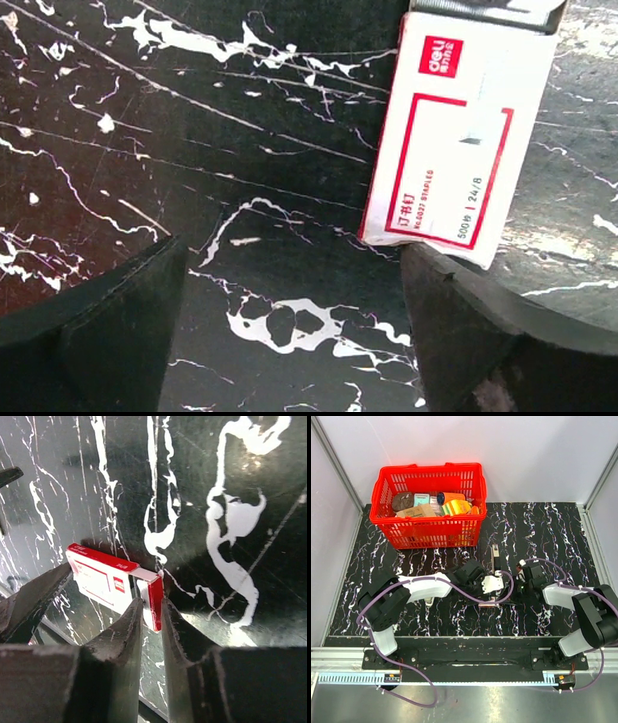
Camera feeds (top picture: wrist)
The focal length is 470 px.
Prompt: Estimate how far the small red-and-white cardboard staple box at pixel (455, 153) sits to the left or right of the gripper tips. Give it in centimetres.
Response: Right: 4.6cm.

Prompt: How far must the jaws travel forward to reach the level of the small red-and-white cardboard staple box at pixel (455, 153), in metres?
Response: 0.009m.

